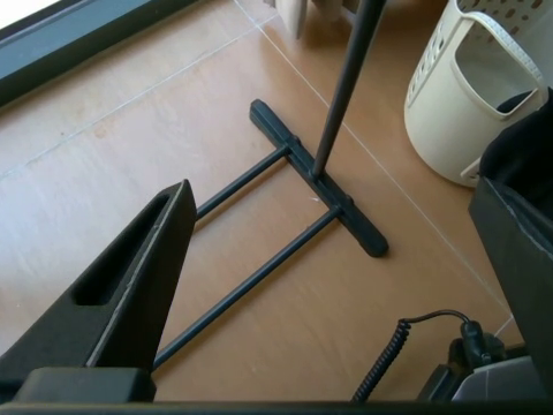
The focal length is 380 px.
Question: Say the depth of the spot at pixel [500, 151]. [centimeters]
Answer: 49.6

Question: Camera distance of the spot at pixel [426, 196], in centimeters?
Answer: 76.4

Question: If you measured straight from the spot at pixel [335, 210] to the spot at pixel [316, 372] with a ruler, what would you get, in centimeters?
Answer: 30.3

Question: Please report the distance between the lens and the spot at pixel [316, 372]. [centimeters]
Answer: 67.1

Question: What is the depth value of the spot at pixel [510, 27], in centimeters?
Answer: 74.2

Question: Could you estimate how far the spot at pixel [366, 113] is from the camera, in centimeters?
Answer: 81.5

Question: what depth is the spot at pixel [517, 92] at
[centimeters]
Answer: 80.9

